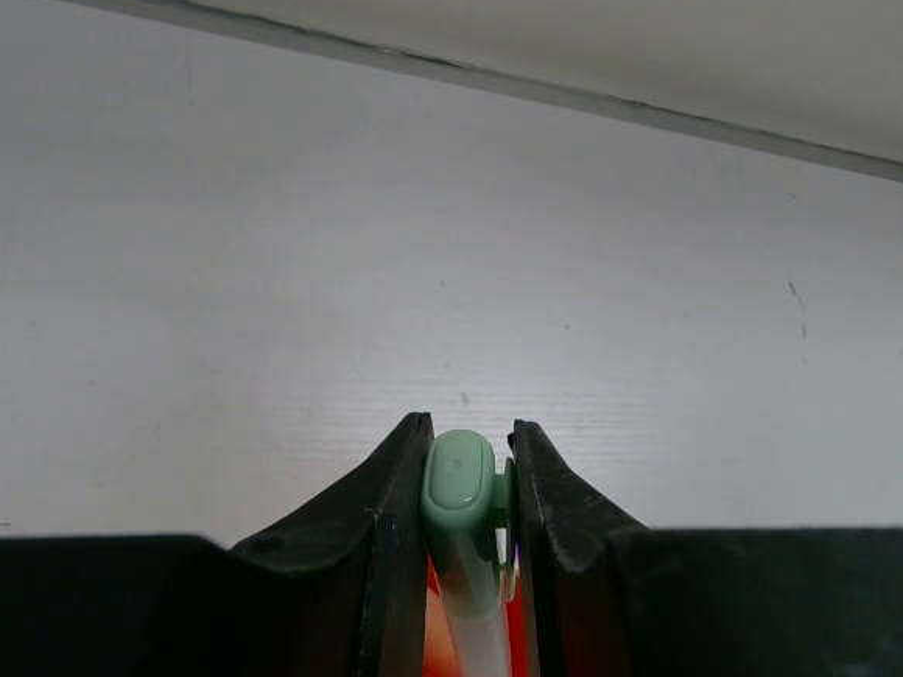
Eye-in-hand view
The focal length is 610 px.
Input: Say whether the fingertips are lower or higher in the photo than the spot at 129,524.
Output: higher
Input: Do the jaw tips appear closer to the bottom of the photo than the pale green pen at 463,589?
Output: no
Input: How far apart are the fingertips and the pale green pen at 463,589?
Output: 1.5 in
